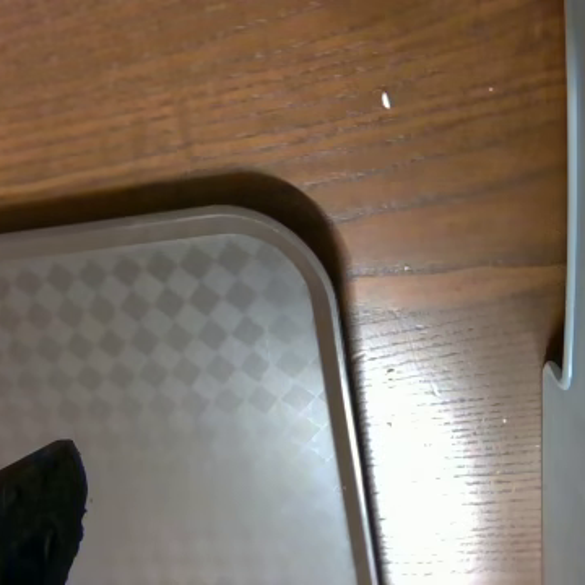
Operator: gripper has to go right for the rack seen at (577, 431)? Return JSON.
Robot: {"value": true}
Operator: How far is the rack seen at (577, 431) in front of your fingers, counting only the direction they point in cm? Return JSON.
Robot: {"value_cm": 8.4}
